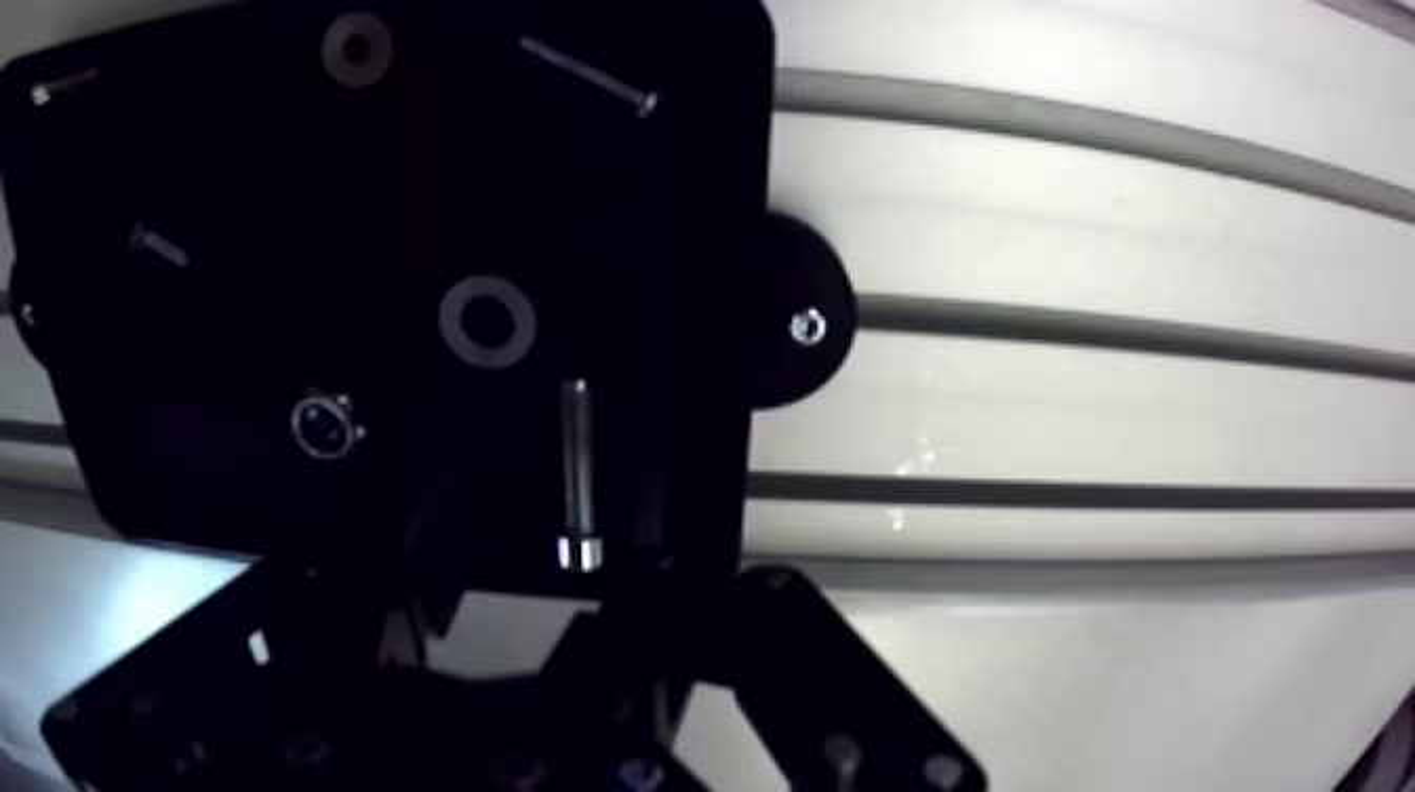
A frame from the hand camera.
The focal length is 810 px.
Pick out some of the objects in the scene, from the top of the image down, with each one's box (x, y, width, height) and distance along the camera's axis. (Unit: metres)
metal washer: [322, 11, 72, 77]; 0.148 m
silver bolt: [131, 221, 59, 47]; 0.167 m
metal washer: [438, 276, 99, 95]; 0.178 m
silver bolt: [790, 308, 38, 40]; 0.176 m
silver screw: [558, 379, 44, 194]; 0.202 m

